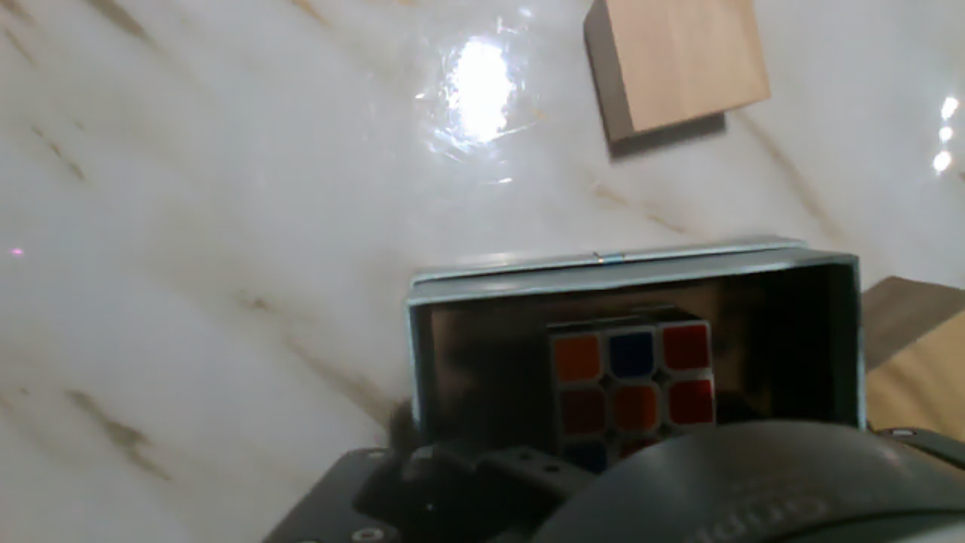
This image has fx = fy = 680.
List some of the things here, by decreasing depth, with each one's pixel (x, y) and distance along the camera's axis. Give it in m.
wooden block: [914, 331], 0.243 m
rubik's cube: [623, 389], 0.234 m
wooden block: [658, 64], 0.233 m

